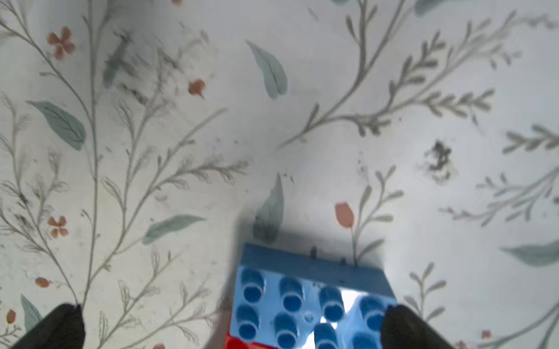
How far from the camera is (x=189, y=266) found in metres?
0.168

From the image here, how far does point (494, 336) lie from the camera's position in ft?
0.554

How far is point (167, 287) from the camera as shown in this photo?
0.563 feet

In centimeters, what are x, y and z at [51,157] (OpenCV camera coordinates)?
(-11.7, -0.8, 15.7)

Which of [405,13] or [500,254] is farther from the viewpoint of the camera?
[500,254]

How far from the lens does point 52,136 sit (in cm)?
15.4

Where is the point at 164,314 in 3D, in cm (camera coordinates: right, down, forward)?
(-6.1, 6.7, 17.5)

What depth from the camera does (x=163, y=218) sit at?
0.163 meters

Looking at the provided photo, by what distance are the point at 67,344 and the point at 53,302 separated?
116 millimetres

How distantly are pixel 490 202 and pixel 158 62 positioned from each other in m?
0.154

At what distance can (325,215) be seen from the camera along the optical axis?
15.9 centimetres

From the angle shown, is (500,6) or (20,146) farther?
(20,146)

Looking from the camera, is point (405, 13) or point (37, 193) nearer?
point (405, 13)

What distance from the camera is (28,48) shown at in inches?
5.66

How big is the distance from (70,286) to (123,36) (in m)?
0.127

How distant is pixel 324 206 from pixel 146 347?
0.118 m

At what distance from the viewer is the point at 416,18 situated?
13.7cm

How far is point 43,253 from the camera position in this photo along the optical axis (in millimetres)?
170

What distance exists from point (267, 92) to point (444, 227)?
0.094 m

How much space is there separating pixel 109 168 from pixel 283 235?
0.090 metres

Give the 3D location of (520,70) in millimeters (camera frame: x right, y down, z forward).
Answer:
(93, -39, 141)
